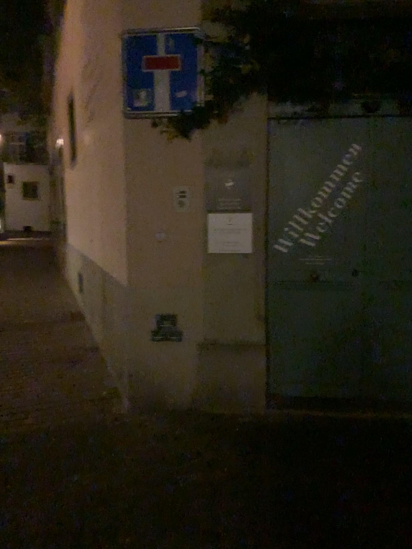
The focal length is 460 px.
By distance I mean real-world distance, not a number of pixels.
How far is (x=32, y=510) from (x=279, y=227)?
7.17 ft

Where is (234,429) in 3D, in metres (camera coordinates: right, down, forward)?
(0.19, 1.04, 2.95)

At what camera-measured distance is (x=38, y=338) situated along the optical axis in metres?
4.96

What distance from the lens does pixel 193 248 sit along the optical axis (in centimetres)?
321

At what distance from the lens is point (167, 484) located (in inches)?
94.3

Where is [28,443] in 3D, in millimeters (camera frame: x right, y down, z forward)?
(-1135, 1125, 2916)

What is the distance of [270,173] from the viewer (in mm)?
3053

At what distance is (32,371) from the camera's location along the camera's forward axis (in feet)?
13.6

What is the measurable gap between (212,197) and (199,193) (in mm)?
94

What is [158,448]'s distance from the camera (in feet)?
9.07

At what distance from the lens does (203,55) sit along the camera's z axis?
2959 mm

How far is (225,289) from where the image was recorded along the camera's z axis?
3186mm

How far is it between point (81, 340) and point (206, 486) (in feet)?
9.50

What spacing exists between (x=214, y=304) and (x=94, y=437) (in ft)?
3.89

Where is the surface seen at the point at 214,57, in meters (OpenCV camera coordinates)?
(0.06, -1.33, 2.87)

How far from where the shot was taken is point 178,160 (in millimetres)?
3176

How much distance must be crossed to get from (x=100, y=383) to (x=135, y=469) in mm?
1373

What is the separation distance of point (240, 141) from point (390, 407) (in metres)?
2.13
